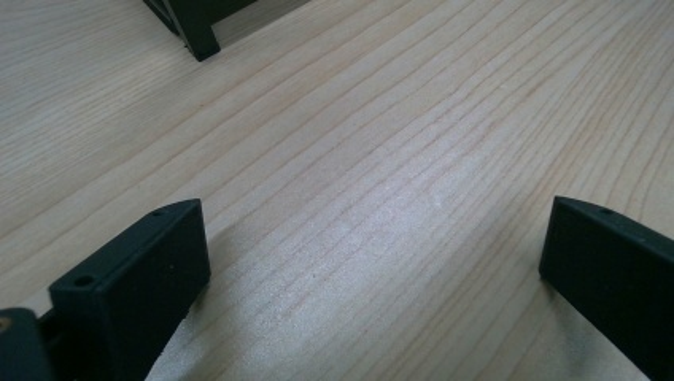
What's the z-distance of the spot at pixel (288, 99) from the camera? Tell me briefly.

Somewhere near 9.4 cm.

Let me know the depth of the spot at pixel (434, 227). Tell me briefly.

Maybe 7.7 cm.

What's the distance to the spot at pixel (11, 177) from the camera position? Tell me briefly.

Maybe 8.4 cm.

depth of the spot at pixel (590, 124)
Tell me briefly.

Somewhere near 8.9 cm.

